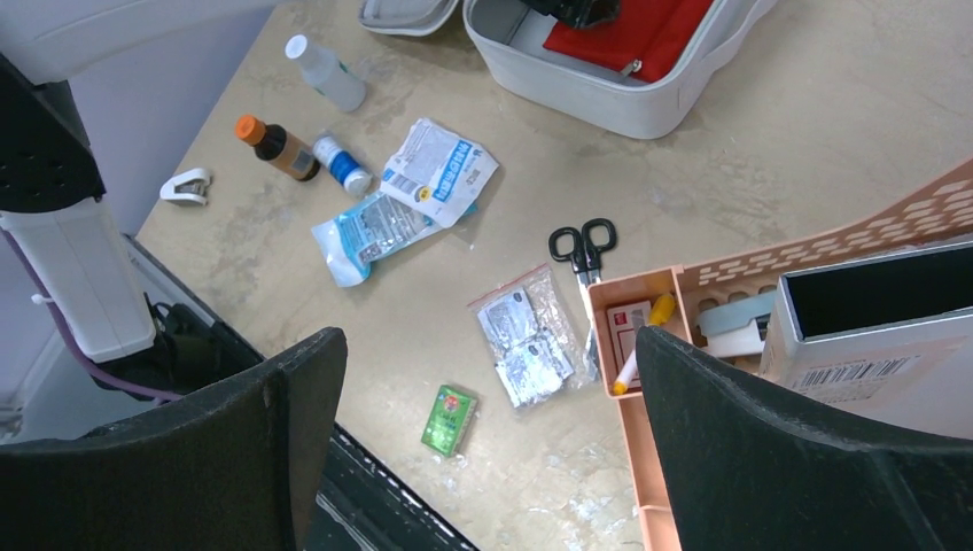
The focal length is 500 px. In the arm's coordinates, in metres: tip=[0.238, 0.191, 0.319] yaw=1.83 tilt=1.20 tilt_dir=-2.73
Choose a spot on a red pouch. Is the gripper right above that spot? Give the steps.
Red pouch: pixel (646, 37)
Going straight down, the gripper lands at: (609, 387)
Gap right in the image ≈ 0.046 m
Gap up in the image ≈ 0.321 m
Image right, in the arm's axes = (cos(yaw), sin(yaw)) = (cos(1.83), sin(1.83)) = (-0.256, 0.967)
Image up, in the arm's axes = (-sin(yaw), cos(yaw)) = (-0.967, -0.256)
Move = gap right × image right + gap up × image up = 0.046 × (-0.256, 0.967) + 0.321 × (-0.967, -0.256) = (-0.322, -0.038) m
Goal = tip + move = (0.238, 0.191) + (-0.322, -0.038) = (-0.084, 0.153) m
Distance to move = √((-0.322)² + (-0.038)²) = 0.324 m
Lined up (within 0.02 m)? 0.324 ≥ 0.02, so no
